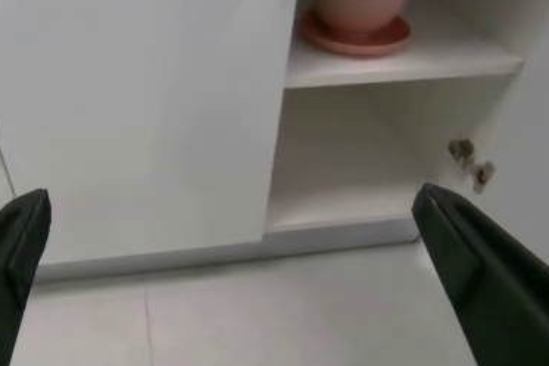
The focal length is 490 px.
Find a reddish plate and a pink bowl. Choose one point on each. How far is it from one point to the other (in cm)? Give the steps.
Reddish plate: at (387, 40), depth ≈ 72.7 cm
Pink bowl: at (358, 5), depth ≈ 69.7 cm
Difference across the image ≈ 6.6 cm
Depth difference = 72.7 − 69.7 = 3.0 cm
Distance = √(difference across the image² + depth difference²) = √(6.6² + 3.0²) = 7.2 cm
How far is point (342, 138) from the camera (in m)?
1.04
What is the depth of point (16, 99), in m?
0.61
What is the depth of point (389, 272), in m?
0.96
